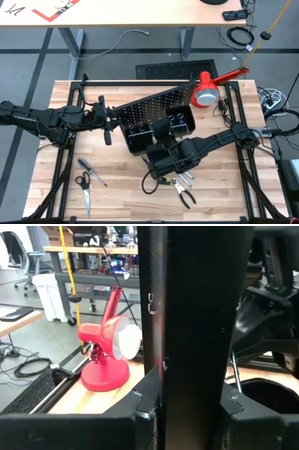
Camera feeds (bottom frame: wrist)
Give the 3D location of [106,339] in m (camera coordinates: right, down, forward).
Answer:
(-0.110, 0.006, 0.525)

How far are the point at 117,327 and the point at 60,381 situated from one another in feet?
0.86

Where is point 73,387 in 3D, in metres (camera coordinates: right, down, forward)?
(-0.219, 0.143, 0.589)

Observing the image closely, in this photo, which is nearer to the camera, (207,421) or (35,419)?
(35,419)

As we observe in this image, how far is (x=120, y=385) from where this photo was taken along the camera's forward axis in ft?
1.91

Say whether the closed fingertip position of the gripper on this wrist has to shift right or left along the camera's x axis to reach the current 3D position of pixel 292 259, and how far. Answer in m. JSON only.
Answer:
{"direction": "right", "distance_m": 0.118}

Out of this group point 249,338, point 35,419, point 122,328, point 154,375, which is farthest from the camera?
point 122,328

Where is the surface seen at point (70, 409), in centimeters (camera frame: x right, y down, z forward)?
(-19.9, 18.2, 51.8)

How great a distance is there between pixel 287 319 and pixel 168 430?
17.3 cm

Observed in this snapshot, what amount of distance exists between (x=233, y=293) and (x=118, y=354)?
1.596 feet

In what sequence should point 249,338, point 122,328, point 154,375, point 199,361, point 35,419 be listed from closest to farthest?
point 35,419 → point 199,361 → point 154,375 → point 249,338 → point 122,328

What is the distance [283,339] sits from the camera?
0.19m

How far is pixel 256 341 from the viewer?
0.19 metres

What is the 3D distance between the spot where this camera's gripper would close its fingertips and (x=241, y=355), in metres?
0.11

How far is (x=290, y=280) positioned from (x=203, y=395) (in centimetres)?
18.9

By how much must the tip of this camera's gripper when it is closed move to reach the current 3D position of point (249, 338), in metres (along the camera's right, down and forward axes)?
(0.079, -0.019, 0.077)

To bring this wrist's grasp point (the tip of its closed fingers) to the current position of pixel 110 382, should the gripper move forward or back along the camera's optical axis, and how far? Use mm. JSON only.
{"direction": "forward", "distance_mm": 459}

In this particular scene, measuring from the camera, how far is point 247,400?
0.212ft

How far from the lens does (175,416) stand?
0.222 feet

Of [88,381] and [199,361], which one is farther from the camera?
[88,381]

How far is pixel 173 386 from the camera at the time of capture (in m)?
0.06

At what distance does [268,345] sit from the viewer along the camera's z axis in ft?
0.62

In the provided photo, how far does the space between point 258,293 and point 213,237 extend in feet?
0.59

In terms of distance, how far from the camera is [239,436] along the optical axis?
0.169 ft

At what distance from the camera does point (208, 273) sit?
0.05 meters

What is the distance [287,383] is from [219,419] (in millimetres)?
641

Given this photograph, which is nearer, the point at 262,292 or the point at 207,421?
the point at 207,421
